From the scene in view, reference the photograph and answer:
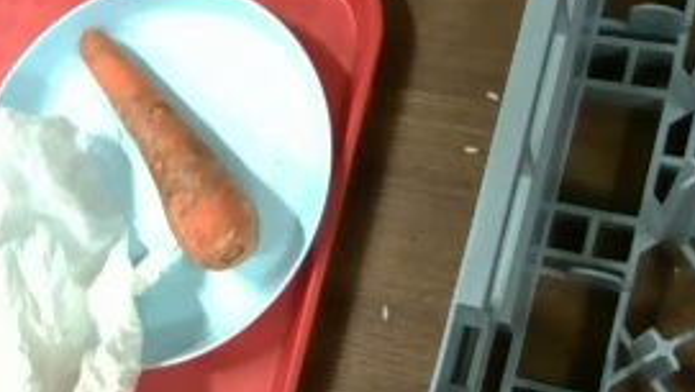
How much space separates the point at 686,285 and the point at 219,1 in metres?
0.239

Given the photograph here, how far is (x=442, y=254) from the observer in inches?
14.02

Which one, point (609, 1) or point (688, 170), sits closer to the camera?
point (688, 170)

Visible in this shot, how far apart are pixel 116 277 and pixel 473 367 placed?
180mm

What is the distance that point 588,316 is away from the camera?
0.330 meters

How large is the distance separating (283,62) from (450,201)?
9.9 centimetres

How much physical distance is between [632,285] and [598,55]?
95 millimetres

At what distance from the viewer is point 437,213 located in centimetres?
36.1

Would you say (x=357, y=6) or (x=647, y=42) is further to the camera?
(x=357, y=6)

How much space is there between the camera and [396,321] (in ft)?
1.163

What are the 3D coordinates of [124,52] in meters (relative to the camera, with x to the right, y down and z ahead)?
(-0.108, -0.069, 0.405)

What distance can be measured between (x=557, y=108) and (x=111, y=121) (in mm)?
218

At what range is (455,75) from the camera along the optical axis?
37.4cm

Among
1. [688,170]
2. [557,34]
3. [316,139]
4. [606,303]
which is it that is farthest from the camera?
[316,139]

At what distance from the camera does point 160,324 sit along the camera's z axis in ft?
1.233

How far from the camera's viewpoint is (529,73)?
0.261 meters

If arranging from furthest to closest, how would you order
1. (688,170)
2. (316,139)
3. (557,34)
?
(316,139) → (557,34) → (688,170)

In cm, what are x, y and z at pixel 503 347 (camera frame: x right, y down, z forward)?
(6.0, 5.9, 32.3)

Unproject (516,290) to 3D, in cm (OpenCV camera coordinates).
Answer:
(5.8, 3.3, 28.6)

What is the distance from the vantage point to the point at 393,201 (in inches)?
14.47

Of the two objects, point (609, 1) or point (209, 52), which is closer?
point (609, 1)

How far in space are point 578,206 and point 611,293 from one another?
0.120 feet

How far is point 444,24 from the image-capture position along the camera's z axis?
0.381 meters
